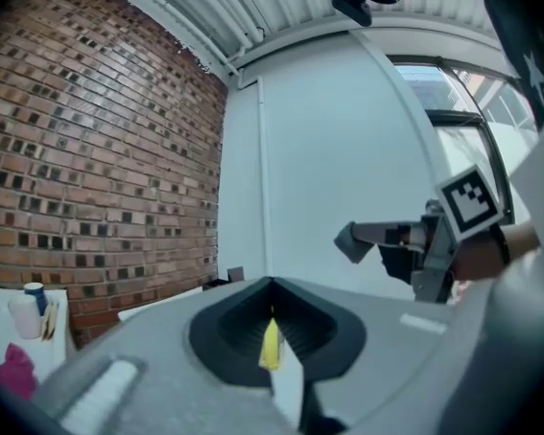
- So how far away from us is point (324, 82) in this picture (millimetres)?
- Approx. 698 mm.
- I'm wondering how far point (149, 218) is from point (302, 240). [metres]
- Approx. 0.745 m.
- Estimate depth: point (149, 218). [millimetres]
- Approx. 541 mm.
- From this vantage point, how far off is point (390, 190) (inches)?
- Approx. 22.0 in.
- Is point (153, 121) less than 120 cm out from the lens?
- Yes.
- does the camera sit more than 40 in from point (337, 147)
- No.
